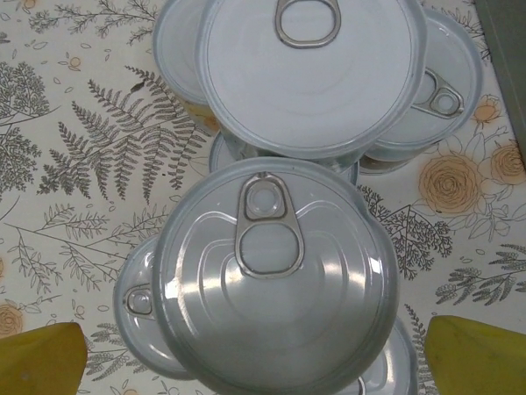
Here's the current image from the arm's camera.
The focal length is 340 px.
**Question:** If the can at 174,39 were pushed sideways toward the image's nearest edge, would it go left or right? Format: JSON
**Answer:** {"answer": "left"}

**Question:** To set a sponge in the opposite half of the image from the can at 174,39, should the robot put it in the left or right half? Format: JSON
**Answer:** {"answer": "right"}

